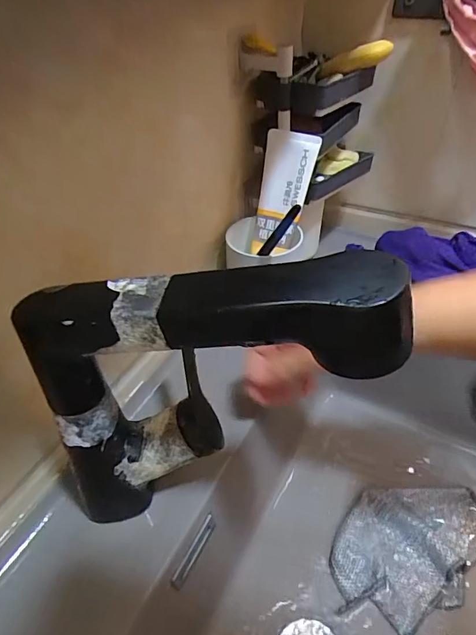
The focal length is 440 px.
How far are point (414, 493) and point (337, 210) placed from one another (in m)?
0.377

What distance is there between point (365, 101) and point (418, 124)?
6.9cm

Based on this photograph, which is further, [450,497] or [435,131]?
[435,131]

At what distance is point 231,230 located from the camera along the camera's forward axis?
453 millimetres

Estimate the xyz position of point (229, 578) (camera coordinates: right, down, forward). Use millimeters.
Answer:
(-8, 245, 412)

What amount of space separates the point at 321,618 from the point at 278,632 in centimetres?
4.2

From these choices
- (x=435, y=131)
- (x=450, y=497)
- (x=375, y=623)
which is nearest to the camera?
(x=375, y=623)

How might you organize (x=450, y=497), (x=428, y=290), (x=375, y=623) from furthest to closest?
(x=450, y=497) → (x=375, y=623) → (x=428, y=290)

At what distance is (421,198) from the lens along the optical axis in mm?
569

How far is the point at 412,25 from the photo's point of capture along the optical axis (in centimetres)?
45.4

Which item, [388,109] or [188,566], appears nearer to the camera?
[188,566]

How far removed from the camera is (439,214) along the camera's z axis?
0.568 meters

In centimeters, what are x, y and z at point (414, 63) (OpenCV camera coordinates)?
(19.3, -27.8, 47.7)

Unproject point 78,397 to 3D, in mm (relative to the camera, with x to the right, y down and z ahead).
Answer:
(-91, 46, 248)

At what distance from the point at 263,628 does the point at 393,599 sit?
0.399 ft

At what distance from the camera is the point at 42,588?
0.989ft

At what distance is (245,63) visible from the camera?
412 mm

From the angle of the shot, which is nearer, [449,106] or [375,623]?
[375,623]

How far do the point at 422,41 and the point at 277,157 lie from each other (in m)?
0.202

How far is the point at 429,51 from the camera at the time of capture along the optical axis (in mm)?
467

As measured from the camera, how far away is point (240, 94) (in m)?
0.440

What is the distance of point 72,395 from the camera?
246mm

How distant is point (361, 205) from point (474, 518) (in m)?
0.401
